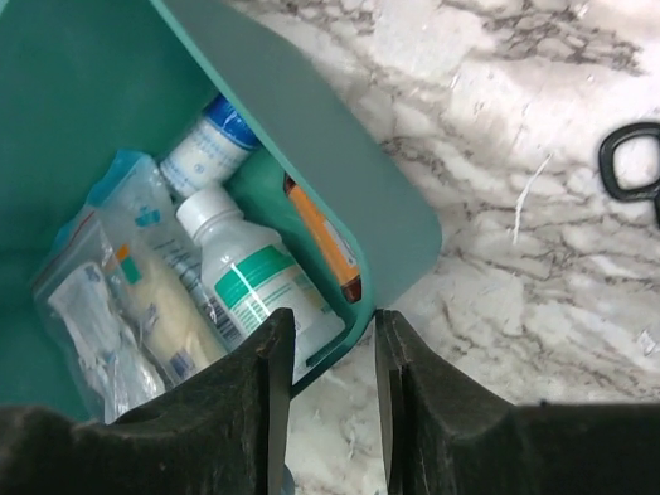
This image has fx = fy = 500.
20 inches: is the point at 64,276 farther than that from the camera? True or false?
False.
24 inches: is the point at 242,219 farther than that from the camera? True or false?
False.
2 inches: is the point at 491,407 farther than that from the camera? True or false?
True.
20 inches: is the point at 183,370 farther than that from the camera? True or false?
False.
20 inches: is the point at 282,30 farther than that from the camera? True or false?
False.
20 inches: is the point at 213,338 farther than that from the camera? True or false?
False.
